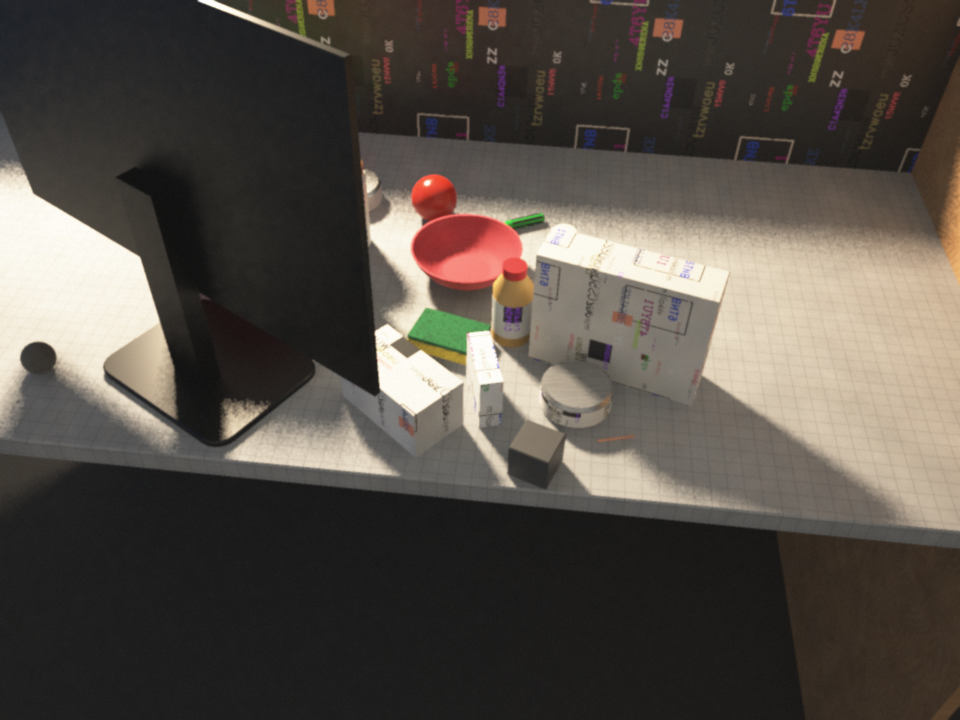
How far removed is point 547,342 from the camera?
109.2 cm

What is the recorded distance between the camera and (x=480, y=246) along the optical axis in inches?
49.94

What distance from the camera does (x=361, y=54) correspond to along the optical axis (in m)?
1.406

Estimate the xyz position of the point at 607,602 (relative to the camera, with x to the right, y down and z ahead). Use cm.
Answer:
(26.9, 51.2, 189.3)

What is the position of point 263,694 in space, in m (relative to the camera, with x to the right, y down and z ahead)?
(-0.419, 0.647, 1.736)

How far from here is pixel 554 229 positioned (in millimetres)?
1044

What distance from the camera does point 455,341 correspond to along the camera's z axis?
110.7cm

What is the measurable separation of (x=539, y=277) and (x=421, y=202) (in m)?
0.325

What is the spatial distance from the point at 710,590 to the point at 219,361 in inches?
49.44

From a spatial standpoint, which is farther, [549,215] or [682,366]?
[549,215]

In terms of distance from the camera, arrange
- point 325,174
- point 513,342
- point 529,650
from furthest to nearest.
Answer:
1. point 529,650
2. point 513,342
3. point 325,174

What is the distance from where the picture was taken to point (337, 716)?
5.602 feet

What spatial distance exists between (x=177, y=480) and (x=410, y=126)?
108.6 centimetres

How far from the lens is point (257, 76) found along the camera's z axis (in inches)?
27.85

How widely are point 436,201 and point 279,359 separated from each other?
0.343m

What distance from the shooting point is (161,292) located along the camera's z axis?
98.3 cm

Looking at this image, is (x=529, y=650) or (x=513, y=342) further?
(x=529, y=650)

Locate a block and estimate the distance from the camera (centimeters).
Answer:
(536, 454), 95.2 centimeters
